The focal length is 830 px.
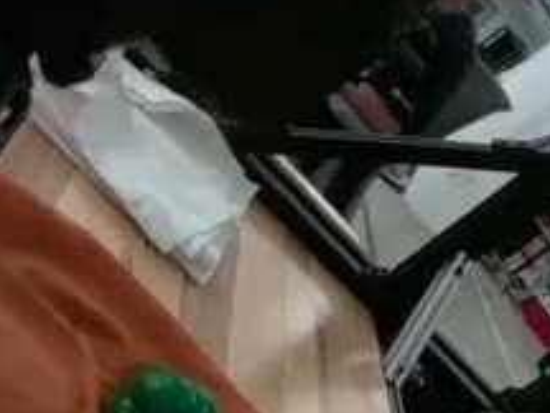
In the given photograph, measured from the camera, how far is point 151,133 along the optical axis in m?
0.67

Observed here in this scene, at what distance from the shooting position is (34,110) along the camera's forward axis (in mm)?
552

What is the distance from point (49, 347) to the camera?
1.256 ft

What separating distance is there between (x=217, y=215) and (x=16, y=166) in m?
0.20

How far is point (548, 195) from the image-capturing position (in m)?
0.81

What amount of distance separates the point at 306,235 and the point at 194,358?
42.0 cm

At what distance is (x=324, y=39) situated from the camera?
21.2cm

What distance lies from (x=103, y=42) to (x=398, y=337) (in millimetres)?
614

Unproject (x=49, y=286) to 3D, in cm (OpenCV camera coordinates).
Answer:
(-10.3, 3.9, 41.4)

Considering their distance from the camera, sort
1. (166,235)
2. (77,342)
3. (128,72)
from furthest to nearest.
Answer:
1. (128,72)
2. (166,235)
3. (77,342)

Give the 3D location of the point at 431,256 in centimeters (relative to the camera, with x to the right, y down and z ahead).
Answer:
(16.5, 5.1, 85.9)

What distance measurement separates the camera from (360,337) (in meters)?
0.79

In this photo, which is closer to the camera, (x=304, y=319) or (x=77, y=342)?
(x=77, y=342)

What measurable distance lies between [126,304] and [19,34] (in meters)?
0.21

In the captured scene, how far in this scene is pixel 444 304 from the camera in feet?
2.79

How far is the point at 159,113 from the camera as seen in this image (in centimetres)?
70.5

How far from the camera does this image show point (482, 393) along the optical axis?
0.95 metres

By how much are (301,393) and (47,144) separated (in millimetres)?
233

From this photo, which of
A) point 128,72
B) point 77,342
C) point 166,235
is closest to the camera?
point 77,342

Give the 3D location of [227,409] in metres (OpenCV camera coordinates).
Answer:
(-0.025, 0.109, 0.447)

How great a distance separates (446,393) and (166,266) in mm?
492

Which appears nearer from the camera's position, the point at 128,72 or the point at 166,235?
the point at 166,235
